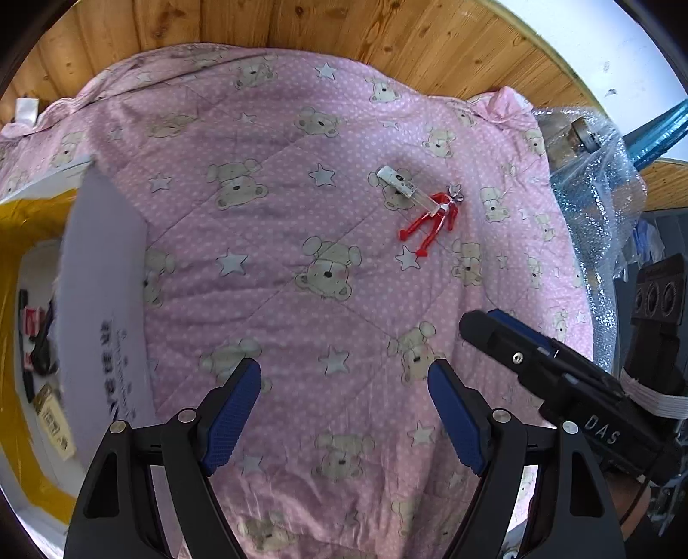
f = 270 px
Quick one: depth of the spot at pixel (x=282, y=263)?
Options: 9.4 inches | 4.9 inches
9.4 inches
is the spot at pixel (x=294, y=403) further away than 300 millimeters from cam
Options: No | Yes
No
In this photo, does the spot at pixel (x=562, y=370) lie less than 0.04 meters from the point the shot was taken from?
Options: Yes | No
No
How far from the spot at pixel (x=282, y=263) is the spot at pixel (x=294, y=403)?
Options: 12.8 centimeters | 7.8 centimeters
12.8 centimeters
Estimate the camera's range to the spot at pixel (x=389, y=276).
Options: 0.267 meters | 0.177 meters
0.267 meters
